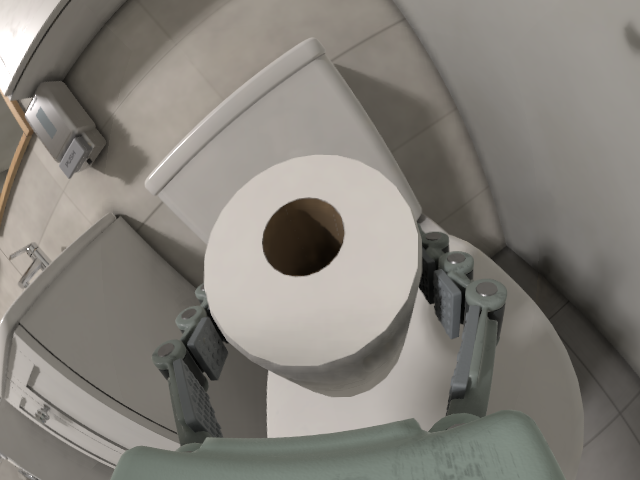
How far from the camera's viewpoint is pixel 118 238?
54.9cm

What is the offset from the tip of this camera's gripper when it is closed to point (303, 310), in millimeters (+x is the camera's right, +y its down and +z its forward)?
(-6, 7, -59)

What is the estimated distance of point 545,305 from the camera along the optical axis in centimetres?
56.9

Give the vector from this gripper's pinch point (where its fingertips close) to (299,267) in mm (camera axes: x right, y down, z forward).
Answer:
(-12, -1, 5)

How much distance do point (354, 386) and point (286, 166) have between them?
114 mm

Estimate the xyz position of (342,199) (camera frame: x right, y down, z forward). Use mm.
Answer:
(9, -17, 116)

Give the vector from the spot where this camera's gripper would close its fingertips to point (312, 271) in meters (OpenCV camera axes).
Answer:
(-0.005, 0.003, 0.017)

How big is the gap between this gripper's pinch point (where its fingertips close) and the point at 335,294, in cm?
5.8

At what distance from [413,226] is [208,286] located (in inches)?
3.25

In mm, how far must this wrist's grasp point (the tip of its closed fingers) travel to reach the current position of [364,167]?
58

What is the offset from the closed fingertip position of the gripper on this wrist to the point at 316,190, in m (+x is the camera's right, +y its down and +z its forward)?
(-0.002, -0.038, -0.026)

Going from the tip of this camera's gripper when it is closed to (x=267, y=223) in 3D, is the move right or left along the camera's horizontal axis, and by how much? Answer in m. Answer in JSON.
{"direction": "left", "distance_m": 0.023}

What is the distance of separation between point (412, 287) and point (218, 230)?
0.086 m

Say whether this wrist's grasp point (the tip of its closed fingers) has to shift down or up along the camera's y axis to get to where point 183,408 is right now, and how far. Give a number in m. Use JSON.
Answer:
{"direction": "down", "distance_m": 0.033}

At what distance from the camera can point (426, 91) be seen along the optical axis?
55.1 centimetres

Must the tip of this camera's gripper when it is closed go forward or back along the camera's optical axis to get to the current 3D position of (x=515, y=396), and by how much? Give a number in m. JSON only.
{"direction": "forward", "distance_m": 0.026}

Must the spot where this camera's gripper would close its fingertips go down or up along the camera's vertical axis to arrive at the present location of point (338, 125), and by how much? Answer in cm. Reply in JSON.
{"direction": "up", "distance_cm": 19.2}

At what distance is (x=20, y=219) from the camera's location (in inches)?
20.73

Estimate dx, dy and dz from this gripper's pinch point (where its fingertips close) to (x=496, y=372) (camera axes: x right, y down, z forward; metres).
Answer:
(0.164, 0.108, 0.054)

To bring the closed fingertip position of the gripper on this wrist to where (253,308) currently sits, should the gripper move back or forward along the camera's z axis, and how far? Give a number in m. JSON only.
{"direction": "back", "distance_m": 0.055}
